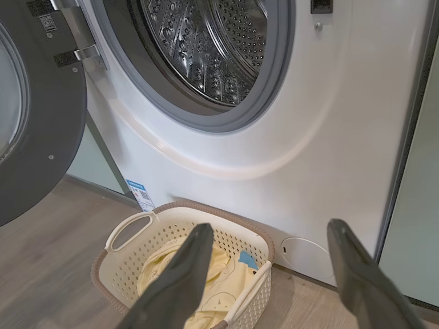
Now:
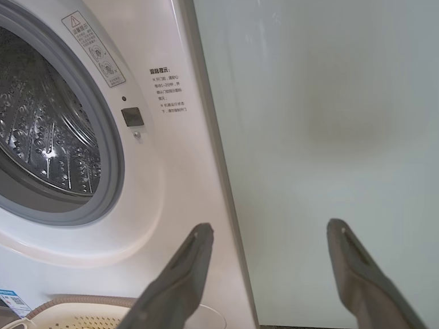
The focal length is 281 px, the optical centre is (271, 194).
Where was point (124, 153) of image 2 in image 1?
[292, 53]
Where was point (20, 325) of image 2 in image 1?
[147, 217]
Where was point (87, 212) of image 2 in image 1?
[228, 120]
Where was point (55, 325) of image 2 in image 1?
[174, 225]
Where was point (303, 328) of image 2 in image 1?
[422, 305]
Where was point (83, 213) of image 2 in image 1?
[224, 120]
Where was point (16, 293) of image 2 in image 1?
[145, 188]
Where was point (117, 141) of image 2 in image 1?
[290, 33]
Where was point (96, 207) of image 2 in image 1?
[239, 116]
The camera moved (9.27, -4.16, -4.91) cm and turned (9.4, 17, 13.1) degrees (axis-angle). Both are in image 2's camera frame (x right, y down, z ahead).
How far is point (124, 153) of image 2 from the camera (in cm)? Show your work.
In image 1: (292, 53)
Lens distortion: small
Without the rotation = (292, 53) rotated by (-9.4, -17, -13.1) degrees = (183, 111)
Shift in x = 183 - 124 = 59 px
Pixels from centre = 183 - 271 = -88 px
Depth = (focal length * move right - pixels from centre * move ahead) / shift = (281 * 9.27 - (-88) * (-4.91)) / 59 = (2604.87 - 432.08) / 59 = 2172.79 / 59 = 36.8 cm
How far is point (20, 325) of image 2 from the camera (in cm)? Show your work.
In image 1: (147, 217)
Lens distortion: too large to triangulate
Depth by eye ≈ 49.4 cm
